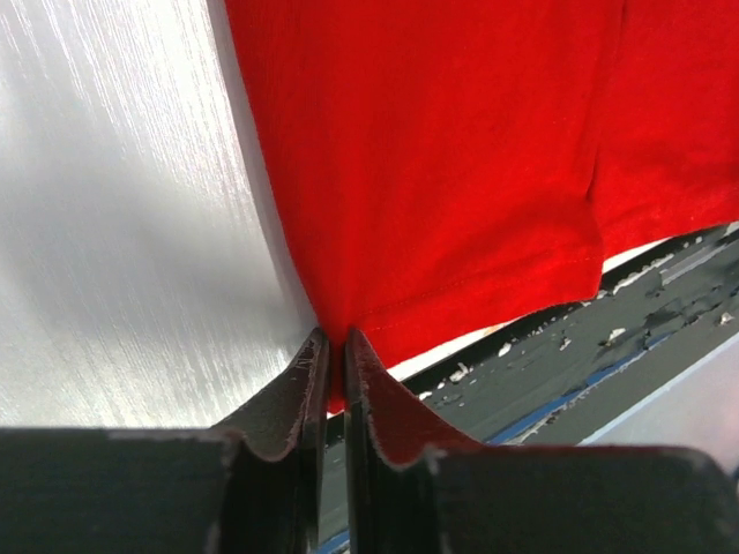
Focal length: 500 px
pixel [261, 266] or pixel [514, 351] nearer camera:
Pixel [261, 266]
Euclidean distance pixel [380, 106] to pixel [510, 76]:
41 millimetres
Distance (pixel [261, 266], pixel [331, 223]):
21 millimetres
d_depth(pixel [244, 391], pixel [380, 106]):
24 millimetres
